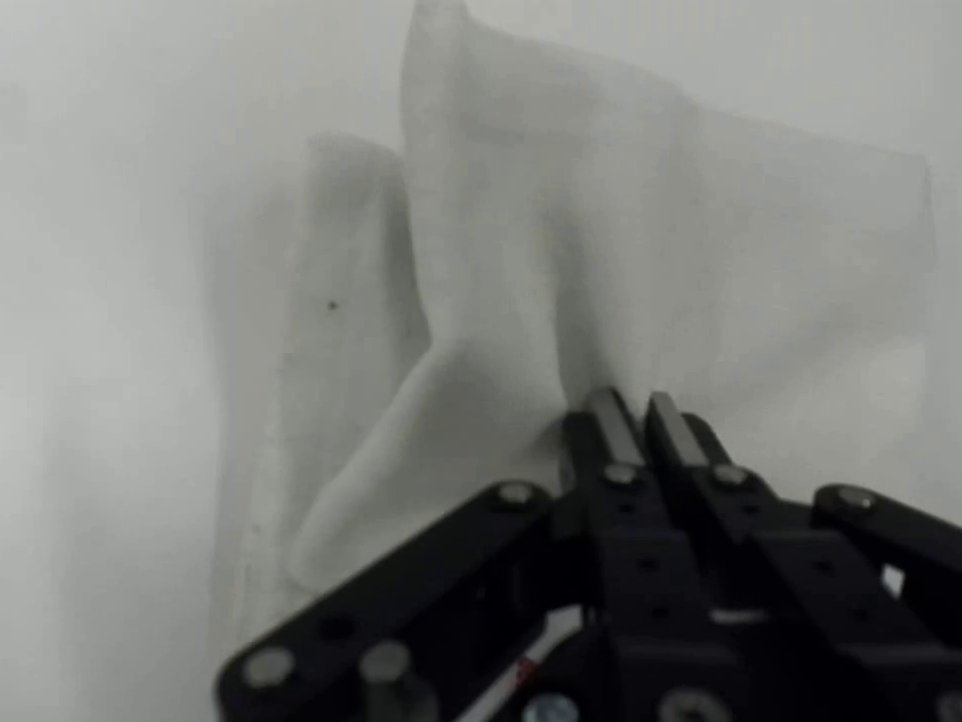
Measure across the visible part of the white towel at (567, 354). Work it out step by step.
Real size ≈ 16.2 cm
Endpoints: (286, 311), (918, 408)
Size in the image = sqrt((918 - 286)^2 + (408 - 311)^2) = 639 px
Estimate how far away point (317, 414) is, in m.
0.17
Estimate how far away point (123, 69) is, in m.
0.19
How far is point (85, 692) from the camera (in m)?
0.19
